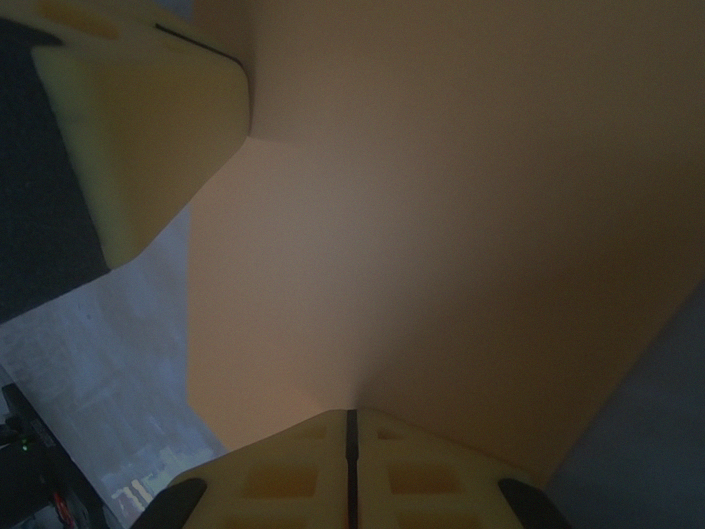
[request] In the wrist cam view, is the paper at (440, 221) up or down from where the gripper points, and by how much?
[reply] 50 millimetres up.
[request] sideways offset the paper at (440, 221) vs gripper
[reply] 13 millimetres to the right.
